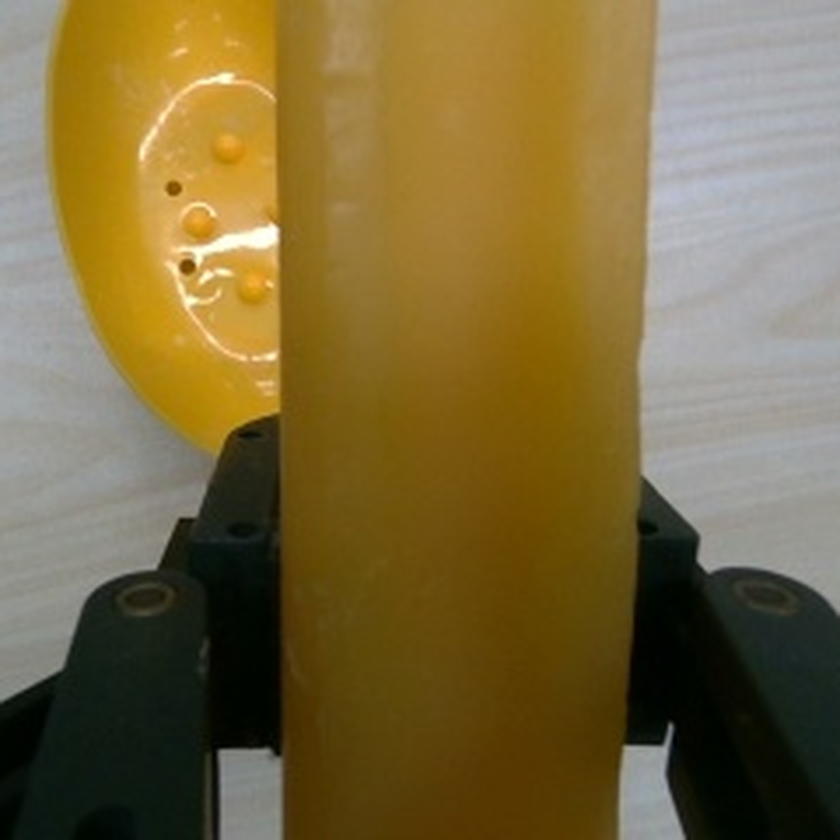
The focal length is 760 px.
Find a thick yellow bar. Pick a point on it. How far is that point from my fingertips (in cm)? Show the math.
Where the fingertips would meet: pixel (411, 471), depth: about 11.4 cm
Thick yellow bar: pixel (467, 103), depth: about 5.9 cm
Forward = object depth - fingertip depth = 5.9 - 11.4 = -5.5 cm
Right of the fingertips: about 0.0 cm
Down from the fingertips: about -3.2 cm
Total distance = sqrt(forward^2 + right^2 + down^2) = sqrt((-5.5)^2 + 0.0^2 + (-3.2)^2) = 6.4 cm
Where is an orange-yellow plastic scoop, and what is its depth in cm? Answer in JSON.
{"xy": [162, 61], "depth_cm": 17.5}
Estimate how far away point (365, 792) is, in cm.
6.9
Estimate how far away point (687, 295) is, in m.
0.233
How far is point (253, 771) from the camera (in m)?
0.215
